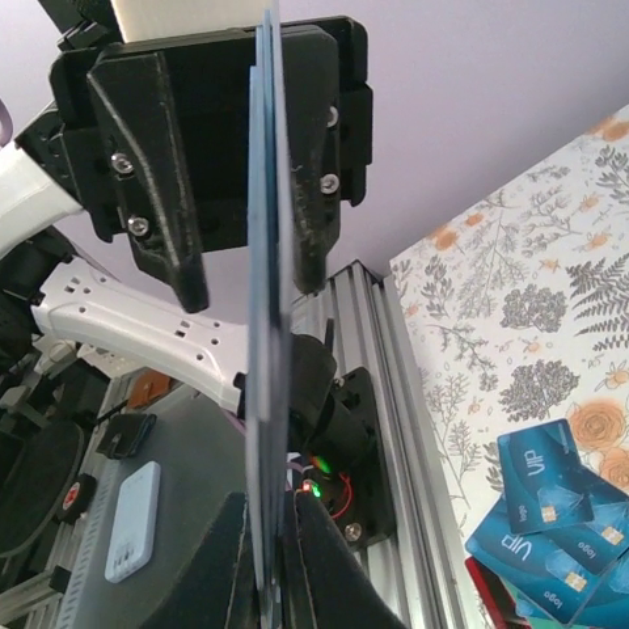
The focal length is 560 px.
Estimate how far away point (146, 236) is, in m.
0.18
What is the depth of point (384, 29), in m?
0.59
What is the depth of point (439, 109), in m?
0.64
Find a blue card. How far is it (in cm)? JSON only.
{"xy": [540, 461], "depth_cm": 41.0}
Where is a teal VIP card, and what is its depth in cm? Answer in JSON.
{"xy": [594, 540], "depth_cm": 35.1}
